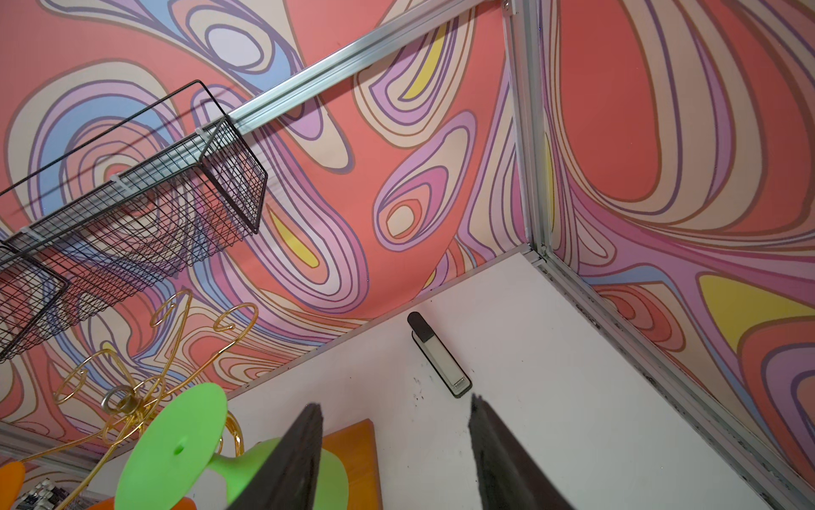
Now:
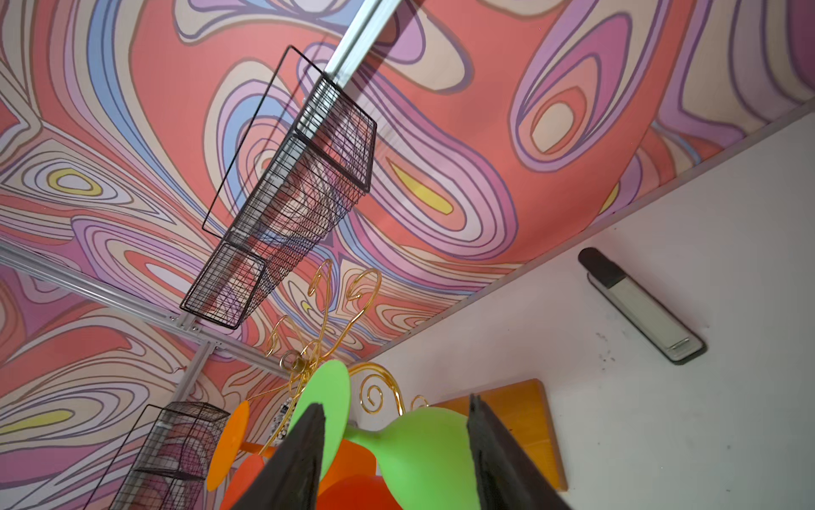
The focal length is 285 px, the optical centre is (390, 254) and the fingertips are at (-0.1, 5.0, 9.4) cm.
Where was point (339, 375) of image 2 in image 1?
[215, 399]
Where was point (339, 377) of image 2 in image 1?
[212, 397]
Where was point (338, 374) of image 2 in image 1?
[214, 398]
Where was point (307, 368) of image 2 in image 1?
[137, 409]
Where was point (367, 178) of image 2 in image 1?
[257, 218]
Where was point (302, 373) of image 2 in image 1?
[131, 415]
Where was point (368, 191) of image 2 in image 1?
[257, 232]
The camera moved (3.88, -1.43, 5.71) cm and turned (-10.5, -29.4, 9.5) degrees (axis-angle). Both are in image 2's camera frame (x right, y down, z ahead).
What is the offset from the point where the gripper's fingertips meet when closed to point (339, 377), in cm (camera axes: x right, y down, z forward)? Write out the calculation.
Same point in image 1: (212, 397)
Lens distortion: small
Corrected for the turn = (212, 397) rotated by (10.5, 29.4, -9.5) degrees = (398, 333)
Shift in x = 398 − 339 = 59 px
Pixels from centre = 398 − 390 = 8 px
Depth = (focal length × move right − pixels from centre × move ahead) ÷ shift = (285 × 3.88 − 8 × 5.71) ÷ 59 = (1105.8 − 45.68) ÷ 59 = 1060.12 ÷ 59 = 18.0 cm
Right of the camera ≈ -3.2 cm
Down from the camera ≈ 7.3 cm
From the fingertips = (right, down, depth) − fingertips = (-3.2, 7.3, 18.0) − (-0.1, 5.0, 9.4) = (-3.1, 2.3, 8.6) cm
Between the fingers? no
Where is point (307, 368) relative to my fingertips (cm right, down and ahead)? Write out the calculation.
Same point in image 1: (137, 409)
Lens distortion: small
Corrected for the turn = (137, 409) rotated by (10.5, 29.4, -9.5) degrees = (352, 339)
Shift in x = 352 − 307 = 45 px
Pixels from centre = 352 − 390 = -38 px
Depth = (focal length × move right − pixels from centre × move ahead) ÷ shift = (285 × 3.88 − (-38) × 5.71) ÷ 45 = (1105.8 − (-216.98)) ÷ 45 = 1322.78 ÷ 45 = 29.4 cm
Right of the camera ≈ -8.6 cm
Down from the camera ≈ 10.9 cm
From the fingertips = (right, down, depth) − fingertips = (-8.6, 10.9, 29.4) − (-0.1, 5.0, 9.4) = (-8.5, 5.9, 20.0) cm
Between the fingers? no
